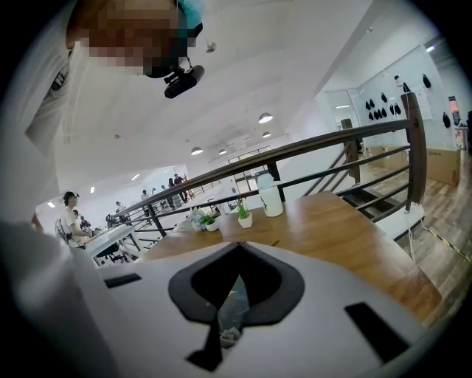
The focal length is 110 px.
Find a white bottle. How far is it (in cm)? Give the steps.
Location: (269, 197)
Opposite edges: (260, 198), (278, 192)
Size in the image = √((278 − 260)² + (198 − 192)²) = 19 px
Real size ≈ 7.9 cm
Depth = focal length × real size ÷ size in the image = 110 × 7.9 ÷ 19 = 45.7 cm
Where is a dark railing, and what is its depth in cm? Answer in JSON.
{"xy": [330, 142], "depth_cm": 53.0}
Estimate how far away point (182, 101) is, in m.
2.69
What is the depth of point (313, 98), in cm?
218.4
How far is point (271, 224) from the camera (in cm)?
41.3
